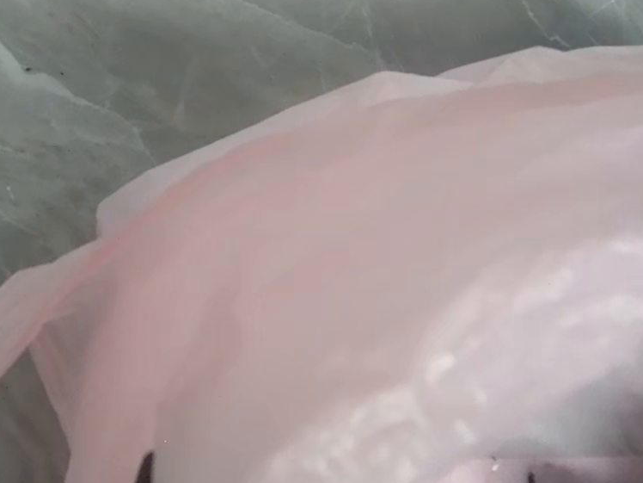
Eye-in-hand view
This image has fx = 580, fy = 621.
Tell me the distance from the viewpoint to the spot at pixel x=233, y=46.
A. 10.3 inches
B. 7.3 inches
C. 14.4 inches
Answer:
B.
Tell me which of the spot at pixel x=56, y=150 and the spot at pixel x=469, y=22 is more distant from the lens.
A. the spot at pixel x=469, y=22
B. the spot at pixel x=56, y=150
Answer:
A.
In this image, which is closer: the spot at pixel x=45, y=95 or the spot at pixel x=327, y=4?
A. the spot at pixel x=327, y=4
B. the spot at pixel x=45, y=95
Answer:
B.
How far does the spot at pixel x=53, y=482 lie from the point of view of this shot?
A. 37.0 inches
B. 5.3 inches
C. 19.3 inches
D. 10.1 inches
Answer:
B.
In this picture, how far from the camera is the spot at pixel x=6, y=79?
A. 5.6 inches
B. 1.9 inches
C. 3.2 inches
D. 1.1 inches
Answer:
A.
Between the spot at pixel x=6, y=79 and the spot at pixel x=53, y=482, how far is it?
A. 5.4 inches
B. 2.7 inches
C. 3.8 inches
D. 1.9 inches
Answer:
C.
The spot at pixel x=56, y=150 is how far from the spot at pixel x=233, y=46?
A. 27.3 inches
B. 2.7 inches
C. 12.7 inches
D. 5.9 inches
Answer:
B.
